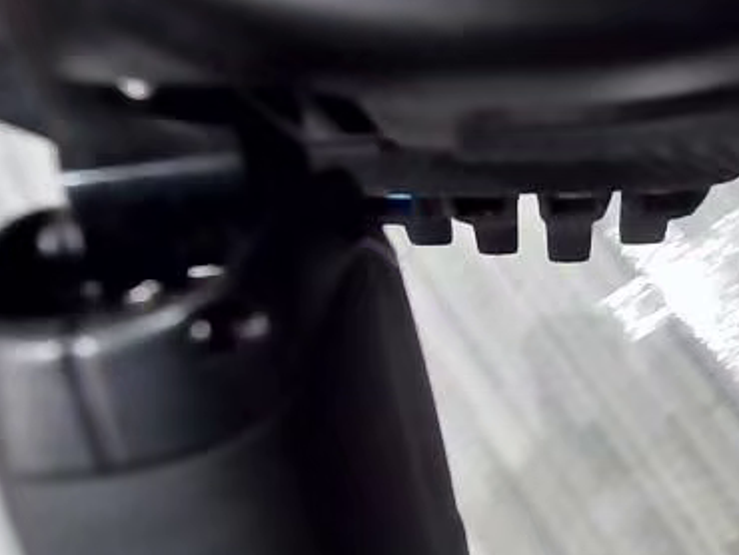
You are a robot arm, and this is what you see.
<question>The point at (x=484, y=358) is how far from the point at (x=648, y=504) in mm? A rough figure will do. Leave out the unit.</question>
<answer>230</answer>
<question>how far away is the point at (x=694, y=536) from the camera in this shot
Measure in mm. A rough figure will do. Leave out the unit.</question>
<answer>561</answer>
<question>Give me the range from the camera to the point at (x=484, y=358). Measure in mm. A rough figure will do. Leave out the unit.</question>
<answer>672</answer>
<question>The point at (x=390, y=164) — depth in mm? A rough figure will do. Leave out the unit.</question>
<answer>69</answer>
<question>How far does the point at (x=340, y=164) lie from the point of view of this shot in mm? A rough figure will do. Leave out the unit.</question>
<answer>66</answer>
